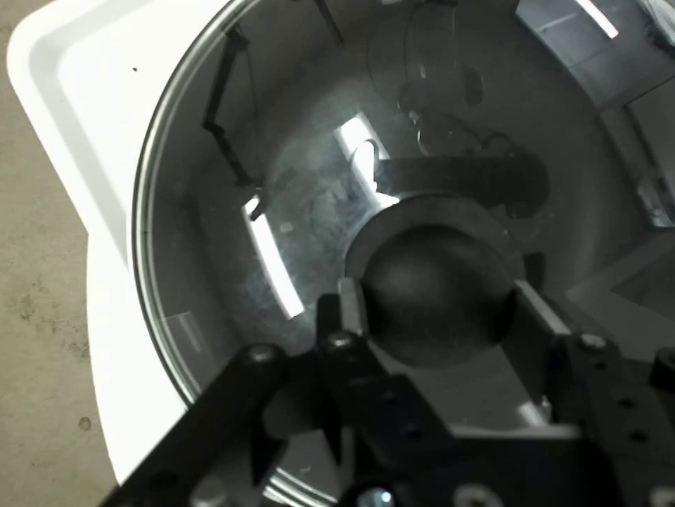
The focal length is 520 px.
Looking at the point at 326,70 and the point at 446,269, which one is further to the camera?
the point at 326,70

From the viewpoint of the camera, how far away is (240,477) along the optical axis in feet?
0.303

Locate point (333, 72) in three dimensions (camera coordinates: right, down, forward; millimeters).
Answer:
(-2, -75, 213)

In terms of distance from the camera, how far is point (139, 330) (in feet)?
1.148

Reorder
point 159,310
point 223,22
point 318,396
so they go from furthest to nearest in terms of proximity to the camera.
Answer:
point 159,310 → point 223,22 → point 318,396

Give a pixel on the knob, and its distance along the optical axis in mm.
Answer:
[437, 285], 157 mm

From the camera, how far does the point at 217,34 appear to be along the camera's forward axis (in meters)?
0.205

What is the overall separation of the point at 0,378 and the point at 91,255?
1156 mm

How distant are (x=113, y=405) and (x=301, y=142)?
10.13 inches

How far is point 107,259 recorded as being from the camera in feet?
1.105

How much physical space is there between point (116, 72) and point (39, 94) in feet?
0.151

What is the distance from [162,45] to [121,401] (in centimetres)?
24.0

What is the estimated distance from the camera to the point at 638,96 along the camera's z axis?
0.657 feet

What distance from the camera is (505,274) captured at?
159 millimetres

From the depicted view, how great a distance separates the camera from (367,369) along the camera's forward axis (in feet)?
0.373

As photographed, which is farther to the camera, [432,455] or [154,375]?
[154,375]

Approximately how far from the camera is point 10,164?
1125mm

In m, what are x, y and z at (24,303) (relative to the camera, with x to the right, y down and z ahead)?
(-0.727, 0.117, 1.198)
